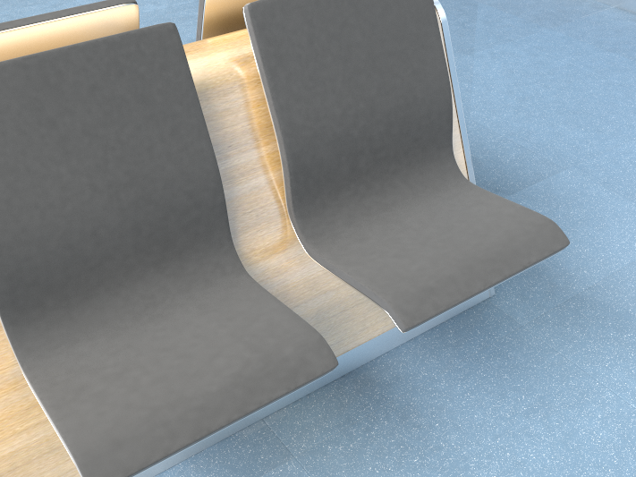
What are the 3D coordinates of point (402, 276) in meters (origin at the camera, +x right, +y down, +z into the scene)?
(0.18, 0.08, 1.68)

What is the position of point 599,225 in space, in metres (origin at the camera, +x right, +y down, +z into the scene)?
(0.90, -0.04, 2.51)

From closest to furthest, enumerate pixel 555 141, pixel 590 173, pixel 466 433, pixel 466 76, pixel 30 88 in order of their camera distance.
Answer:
1. pixel 30 88
2. pixel 466 433
3. pixel 590 173
4. pixel 555 141
5. pixel 466 76

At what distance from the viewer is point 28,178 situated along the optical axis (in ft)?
4.87

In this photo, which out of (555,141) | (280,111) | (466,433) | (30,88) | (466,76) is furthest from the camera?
(466,76)

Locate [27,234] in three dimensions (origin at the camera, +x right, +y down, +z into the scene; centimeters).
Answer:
(-54, -1, 150)

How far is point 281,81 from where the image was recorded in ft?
5.64

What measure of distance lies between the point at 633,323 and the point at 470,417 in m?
0.59

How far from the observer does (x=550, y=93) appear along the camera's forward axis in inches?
130

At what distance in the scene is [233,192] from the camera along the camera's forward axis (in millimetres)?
1779

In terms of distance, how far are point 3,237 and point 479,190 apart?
1115 mm

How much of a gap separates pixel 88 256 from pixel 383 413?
79 centimetres

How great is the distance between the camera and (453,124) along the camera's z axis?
81.7 inches

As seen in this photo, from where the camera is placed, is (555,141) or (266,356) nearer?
(266,356)

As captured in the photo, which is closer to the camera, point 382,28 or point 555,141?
point 382,28

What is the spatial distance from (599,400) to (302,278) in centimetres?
78

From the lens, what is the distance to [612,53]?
11.9ft

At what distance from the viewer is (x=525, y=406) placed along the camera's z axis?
1.90 m

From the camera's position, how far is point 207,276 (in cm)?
172

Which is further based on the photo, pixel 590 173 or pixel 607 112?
pixel 607 112

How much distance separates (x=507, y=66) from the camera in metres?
3.55

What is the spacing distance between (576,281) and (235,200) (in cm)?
108

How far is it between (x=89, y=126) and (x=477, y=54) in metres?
2.54
